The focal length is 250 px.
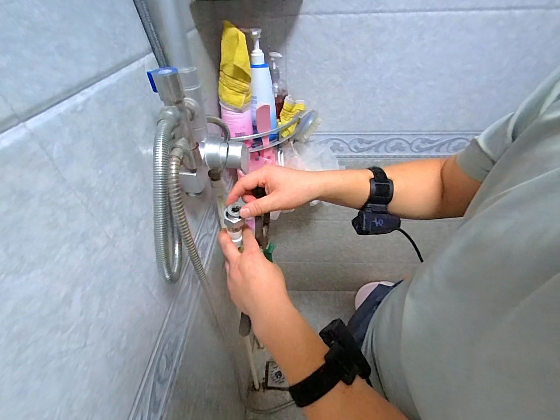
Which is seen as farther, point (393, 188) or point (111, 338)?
point (393, 188)

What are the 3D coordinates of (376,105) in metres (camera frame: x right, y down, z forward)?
(0.273, -0.297, 0.709)

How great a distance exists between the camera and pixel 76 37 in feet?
0.692

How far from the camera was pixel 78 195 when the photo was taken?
21.5 centimetres

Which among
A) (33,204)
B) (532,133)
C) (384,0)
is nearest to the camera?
(33,204)

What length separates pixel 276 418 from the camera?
3.348ft

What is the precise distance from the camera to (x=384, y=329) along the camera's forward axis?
14.95 inches

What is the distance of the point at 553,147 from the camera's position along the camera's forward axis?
0.203 meters

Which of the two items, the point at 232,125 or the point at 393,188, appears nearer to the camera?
the point at 393,188

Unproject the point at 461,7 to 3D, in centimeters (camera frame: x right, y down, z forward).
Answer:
(37.9, -42.3, 52.3)

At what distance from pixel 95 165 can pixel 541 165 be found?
392 mm

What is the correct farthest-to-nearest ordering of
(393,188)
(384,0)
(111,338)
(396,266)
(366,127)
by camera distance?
(396,266) → (366,127) → (384,0) → (393,188) → (111,338)

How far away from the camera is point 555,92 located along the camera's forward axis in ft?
0.730

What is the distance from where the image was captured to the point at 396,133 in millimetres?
767

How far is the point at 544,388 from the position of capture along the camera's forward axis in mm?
149

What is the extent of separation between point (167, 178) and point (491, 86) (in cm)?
83.1

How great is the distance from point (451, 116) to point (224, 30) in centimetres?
65.5

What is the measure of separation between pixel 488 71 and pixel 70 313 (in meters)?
0.926

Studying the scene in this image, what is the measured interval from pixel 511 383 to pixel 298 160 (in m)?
0.584

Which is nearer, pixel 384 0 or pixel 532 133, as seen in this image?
pixel 532 133

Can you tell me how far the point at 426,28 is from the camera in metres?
0.557

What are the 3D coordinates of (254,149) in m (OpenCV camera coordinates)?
(-0.063, -0.153, 0.628)

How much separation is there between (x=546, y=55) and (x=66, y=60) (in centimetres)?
93.4
